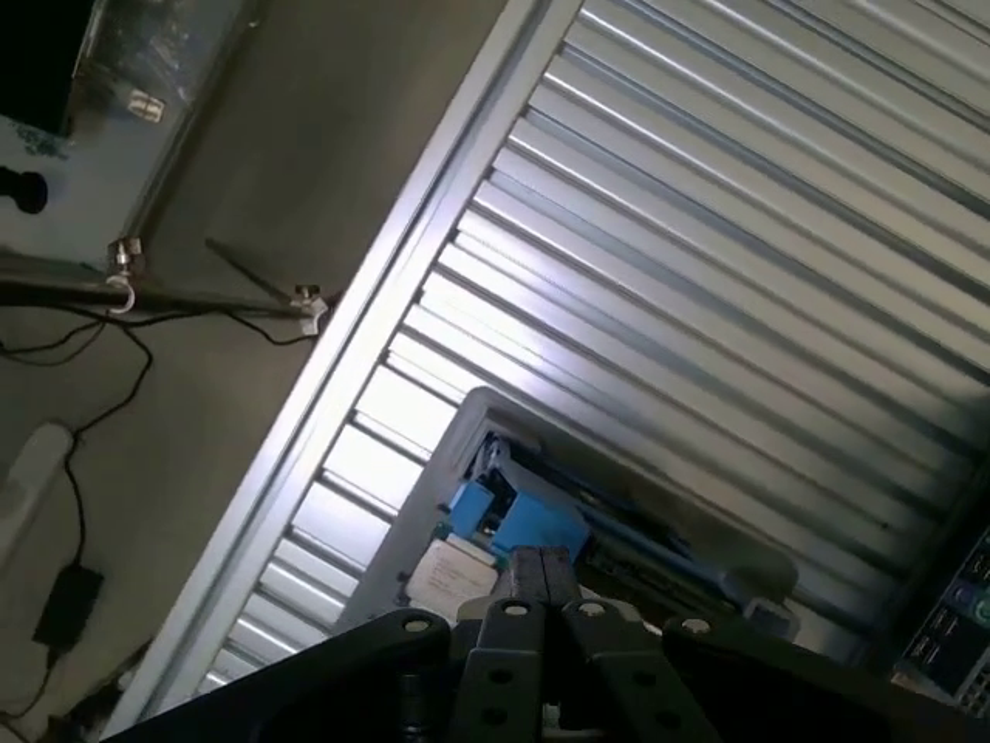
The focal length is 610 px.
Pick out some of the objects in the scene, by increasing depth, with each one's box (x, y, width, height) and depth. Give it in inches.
- black electronic device: [110, 548, 880, 195], 3.5 in
- black electronic device: [865, 461, 125, 256], 12.5 in
- white power strip: [0, 423, 73, 151], 47.3 in
- black power adapter: [32, 562, 72, 94], 48.3 in

